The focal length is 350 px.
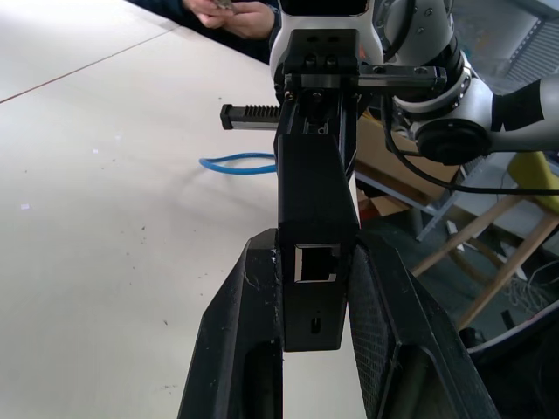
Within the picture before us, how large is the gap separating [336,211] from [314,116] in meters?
0.090

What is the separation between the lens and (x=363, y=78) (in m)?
0.157

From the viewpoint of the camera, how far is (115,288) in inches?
8.52

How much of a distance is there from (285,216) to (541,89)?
0.318 metres

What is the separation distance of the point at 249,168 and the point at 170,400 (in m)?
0.236

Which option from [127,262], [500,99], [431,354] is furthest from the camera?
[500,99]

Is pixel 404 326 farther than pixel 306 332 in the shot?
No

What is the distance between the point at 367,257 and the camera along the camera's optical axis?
0.255 feet

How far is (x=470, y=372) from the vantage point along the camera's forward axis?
58mm

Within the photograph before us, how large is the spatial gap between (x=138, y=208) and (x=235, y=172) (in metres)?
0.107

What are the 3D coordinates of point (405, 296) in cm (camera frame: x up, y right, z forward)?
(-1.6, 2.5, 6.7)

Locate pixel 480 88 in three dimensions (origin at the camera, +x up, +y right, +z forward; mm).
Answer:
(109, 177, 298)

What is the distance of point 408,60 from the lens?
0.837ft

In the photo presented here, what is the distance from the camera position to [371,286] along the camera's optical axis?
71 mm

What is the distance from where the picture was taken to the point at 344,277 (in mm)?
91

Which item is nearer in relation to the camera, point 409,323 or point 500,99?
point 409,323

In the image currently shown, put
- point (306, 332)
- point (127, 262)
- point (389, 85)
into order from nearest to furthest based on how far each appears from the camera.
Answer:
point (306, 332) → point (389, 85) → point (127, 262)

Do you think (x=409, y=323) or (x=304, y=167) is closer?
(x=409, y=323)

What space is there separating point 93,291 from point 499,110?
1.168 ft

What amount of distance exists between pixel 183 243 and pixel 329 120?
155 mm

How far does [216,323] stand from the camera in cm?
6.5

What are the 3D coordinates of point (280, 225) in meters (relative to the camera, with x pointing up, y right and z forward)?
(-0.003, 0.000, 0.086)

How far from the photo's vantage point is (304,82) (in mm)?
159
